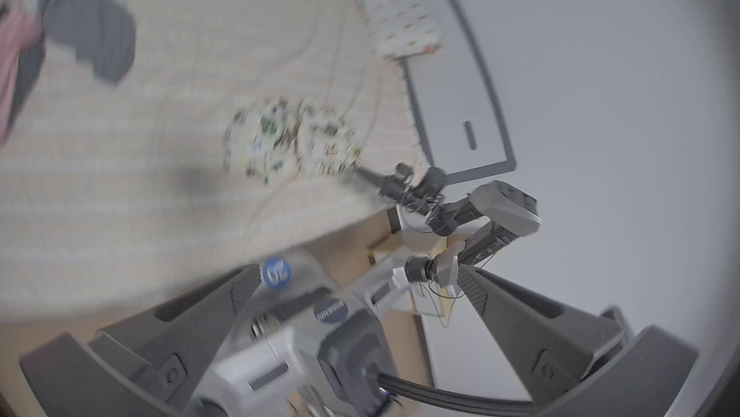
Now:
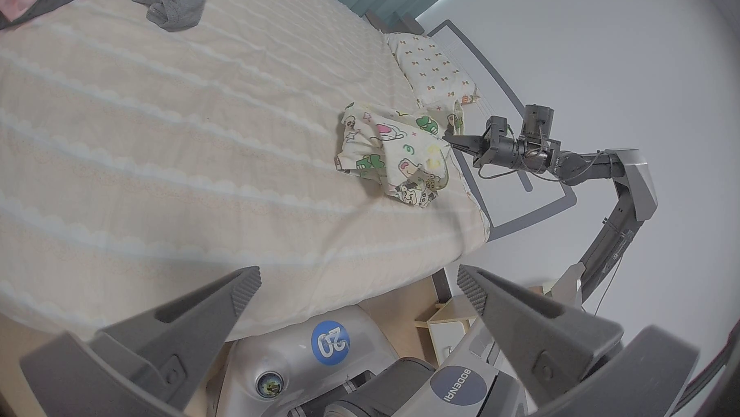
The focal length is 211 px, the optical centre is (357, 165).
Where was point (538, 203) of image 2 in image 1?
[482, 163]
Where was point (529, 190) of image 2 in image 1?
[473, 148]
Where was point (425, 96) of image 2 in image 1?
[382, 46]
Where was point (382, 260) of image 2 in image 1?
[296, 222]
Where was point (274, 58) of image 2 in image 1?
[203, 70]
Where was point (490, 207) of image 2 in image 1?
[438, 158]
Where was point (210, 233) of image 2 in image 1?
[180, 228]
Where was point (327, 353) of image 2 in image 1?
[274, 280]
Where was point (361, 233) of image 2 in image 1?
[278, 207]
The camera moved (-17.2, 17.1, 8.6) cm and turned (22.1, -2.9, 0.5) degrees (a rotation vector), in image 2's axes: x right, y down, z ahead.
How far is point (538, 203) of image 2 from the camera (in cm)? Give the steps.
In image 1: (482, 163)
Lens distortion: too large to triangulate
Depth ≈ 80.6 cm
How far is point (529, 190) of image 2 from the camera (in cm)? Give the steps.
In image 1: (473, 148)
Lens distortion: too large to triangulate
Depth ≈ 84.8 cm
